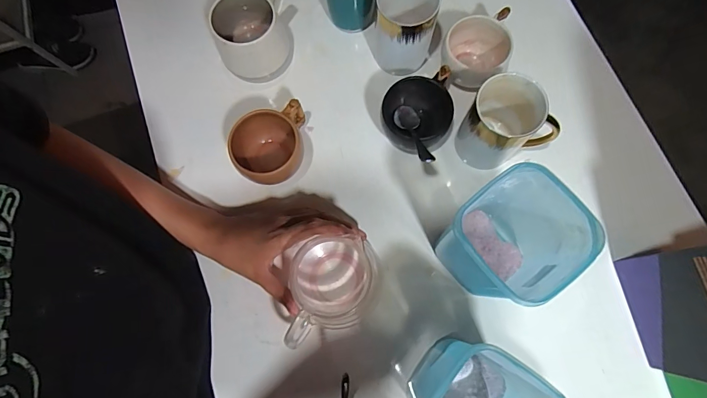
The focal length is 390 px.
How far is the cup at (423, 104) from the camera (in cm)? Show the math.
Edge pixels: (414, 75), (414, 154)
True size ≈ 9.3 cm
Apparent size = 154 − 75 = 79 px
Distance = focal length × true size ÷ apparent size = 390 × 9.3 ÷ 79 = 45.9 cm
